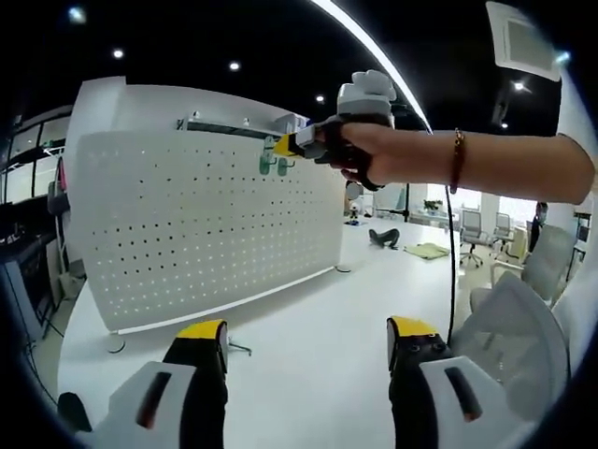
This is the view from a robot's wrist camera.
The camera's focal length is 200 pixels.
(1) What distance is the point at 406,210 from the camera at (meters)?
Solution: 2.072 m.
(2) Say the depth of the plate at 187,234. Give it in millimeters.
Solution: 321 mm.
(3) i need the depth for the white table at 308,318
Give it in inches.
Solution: 15.4 in.
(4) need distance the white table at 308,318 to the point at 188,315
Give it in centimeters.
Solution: 25.9 cm.
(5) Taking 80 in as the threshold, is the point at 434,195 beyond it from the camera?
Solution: Yes.
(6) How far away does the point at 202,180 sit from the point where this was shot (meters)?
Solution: 0.324 m.
